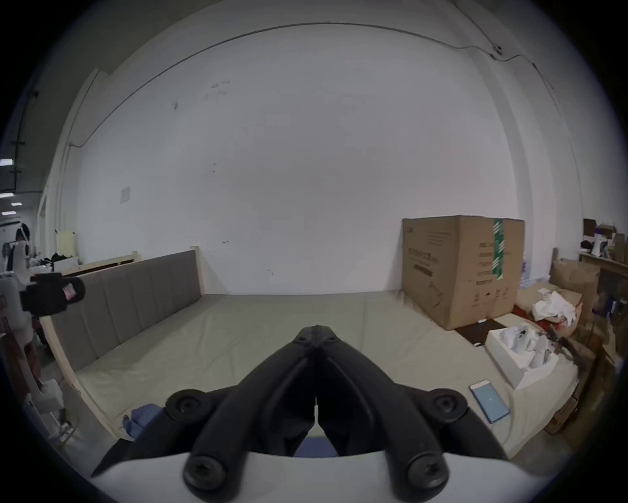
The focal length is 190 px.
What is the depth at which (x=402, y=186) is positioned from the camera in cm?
113.6

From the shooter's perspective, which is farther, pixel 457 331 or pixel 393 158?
pixel 393 158

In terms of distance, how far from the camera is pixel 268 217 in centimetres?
121.6

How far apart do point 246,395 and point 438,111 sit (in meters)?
1.866

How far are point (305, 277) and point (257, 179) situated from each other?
74.9cm

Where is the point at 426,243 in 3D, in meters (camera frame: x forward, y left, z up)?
(0.878, -0.601, 0.045)

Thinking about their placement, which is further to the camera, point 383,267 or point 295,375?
point 383,267

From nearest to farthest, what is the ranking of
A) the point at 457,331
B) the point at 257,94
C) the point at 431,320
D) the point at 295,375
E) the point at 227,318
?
the point at 295,375 < the point at 457,331 < the point at 431,320 < the point at 227,318 < the point at 257,94

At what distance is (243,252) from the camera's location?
1.261 m

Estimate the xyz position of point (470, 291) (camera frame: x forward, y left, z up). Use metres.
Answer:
(0.607, -0.681, -0.174)

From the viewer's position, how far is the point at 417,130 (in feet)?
3.473

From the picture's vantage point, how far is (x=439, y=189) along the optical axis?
1.112m

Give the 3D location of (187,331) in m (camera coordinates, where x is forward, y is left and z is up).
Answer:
(0.722, 0.617, -0.390)

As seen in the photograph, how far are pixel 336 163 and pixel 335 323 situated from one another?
0.977 meters

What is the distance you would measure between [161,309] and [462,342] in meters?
1.500

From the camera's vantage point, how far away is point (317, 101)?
1.075 metres

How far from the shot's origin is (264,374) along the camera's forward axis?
6.3 cm

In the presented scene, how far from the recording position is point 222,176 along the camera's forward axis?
118.9 cm

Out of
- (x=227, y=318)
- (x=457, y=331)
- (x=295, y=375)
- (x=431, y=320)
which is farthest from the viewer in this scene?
(x=227, y=318)

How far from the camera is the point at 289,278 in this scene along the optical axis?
126.7 centimetres

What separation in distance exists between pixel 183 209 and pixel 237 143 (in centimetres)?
67.5

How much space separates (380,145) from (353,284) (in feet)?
3.247

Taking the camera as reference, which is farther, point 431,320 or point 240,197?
point 240,197
